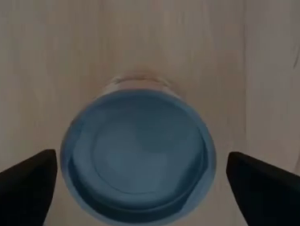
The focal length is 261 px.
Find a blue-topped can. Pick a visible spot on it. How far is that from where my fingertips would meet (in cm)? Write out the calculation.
Where the fingertips would meet: pixel (148, 165), depth ≈ 11.0 cm
Blue-topped can: pixel (137, 157), depth ≈ 11.6 cm
Forward = object depth - fingertip depth = 11.6 - 11.0 = 0.6 cm
Right of the fingertips ≈ -0.4 cm
Down from the fingertips ≈ -0.2 cm
Straight-line distance = √(forward² + right² + down²) = √(0.6² + (-0.4)² + (-0.2)²) = 0.7 cm
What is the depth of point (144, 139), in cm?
11.4
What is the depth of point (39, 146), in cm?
17.1
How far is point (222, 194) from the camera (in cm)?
17.7
